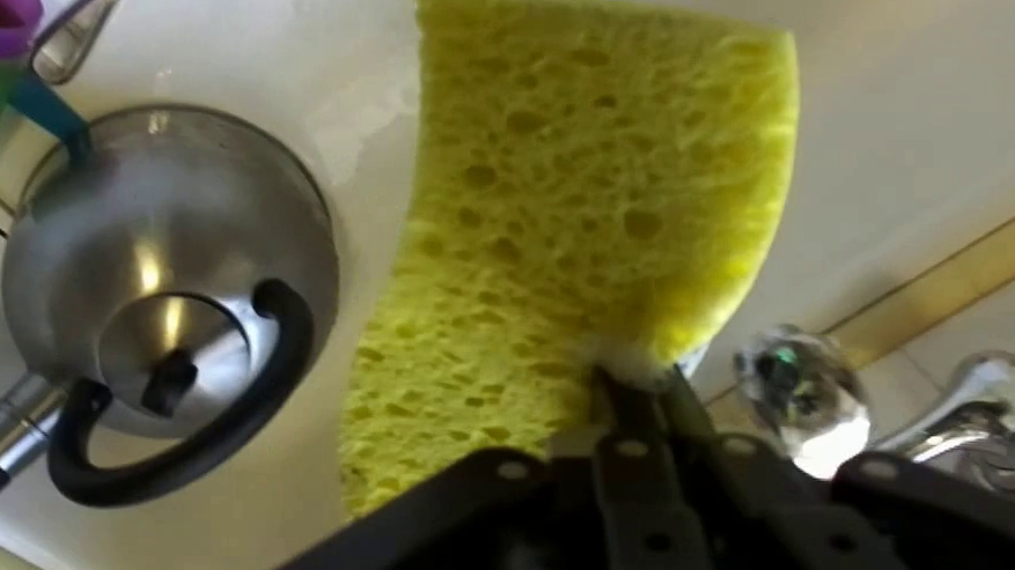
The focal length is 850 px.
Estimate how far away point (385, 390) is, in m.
0.156
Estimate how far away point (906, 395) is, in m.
0.461
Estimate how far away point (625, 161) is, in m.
0.141
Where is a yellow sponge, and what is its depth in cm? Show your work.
Position in the image: (611, 109)
Edge pixels: (543, 440), (615, 2)
Apparent span = √((615 - 543)² + (440 - 2)²) = 444 px
Real span ≈ 7.7 cm
Distance = focal length · real span / apparent span = 850 · 7.7 / 444 = 14.7 cm
